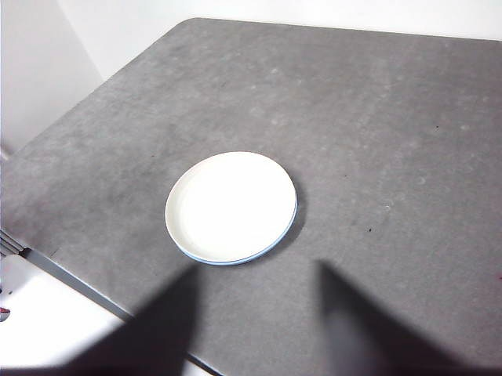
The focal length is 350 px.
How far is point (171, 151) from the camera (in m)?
0.69
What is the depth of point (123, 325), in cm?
8.1
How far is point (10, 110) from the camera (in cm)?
128.8
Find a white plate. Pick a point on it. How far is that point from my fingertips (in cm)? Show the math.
Where the fingertips would meet: pixel (260, 271), depth ≈ 12.3 cm
White plate: pixel (230, 207), depth ≈ 55.2 cm
Ahead = object depth − fingertip depth = 55.2 − 12.3 = 42.9 cm
Right of the fingertips ≈ -4.2 cm
Down from the fingertips ≈ 0.2 cm
Distance = √(ahead² + right² + down²) = √(42.9² + (-4.2)² + 0.2²) = 43.1 cm
